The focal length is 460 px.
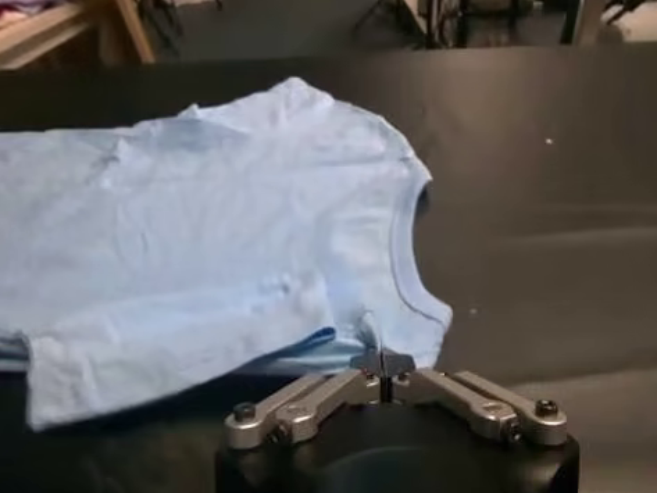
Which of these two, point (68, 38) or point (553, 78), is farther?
point (68, 38)

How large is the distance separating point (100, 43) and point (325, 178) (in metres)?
1.137

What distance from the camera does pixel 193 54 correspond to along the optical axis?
128.32 inches

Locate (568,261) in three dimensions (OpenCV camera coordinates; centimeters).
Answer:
(16.5, 1.1, 30.3)

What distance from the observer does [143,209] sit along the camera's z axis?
0.381 metres

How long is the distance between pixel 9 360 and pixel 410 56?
0.540 metres

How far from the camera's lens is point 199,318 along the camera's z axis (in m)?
0.278

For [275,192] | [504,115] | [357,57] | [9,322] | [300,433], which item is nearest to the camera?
[300,433]

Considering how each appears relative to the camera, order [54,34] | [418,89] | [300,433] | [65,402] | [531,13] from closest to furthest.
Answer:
1. [300,433]
2. [65,402]
3. [418,89]
4. [54,34]
5. [531,13]

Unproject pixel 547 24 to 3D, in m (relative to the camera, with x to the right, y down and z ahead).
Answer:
(1.453, -1.469, 2.929)

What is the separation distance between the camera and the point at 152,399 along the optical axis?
0.818 feet

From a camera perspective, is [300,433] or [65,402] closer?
[300,433]

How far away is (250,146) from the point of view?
1.494 feet

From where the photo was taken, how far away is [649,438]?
21.1cm

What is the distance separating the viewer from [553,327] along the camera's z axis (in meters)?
0.266

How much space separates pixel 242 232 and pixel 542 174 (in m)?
0.255

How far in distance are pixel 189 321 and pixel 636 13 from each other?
281.1 centimetres

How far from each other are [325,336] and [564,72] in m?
0.455

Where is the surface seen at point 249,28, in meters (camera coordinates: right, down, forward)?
(-0.605, -1.682, 3.585)

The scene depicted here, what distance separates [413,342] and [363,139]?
23.7 centimetres

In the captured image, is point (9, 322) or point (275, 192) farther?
point (275, 192)

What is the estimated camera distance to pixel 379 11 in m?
3.516

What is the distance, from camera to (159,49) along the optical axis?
3.413 meters
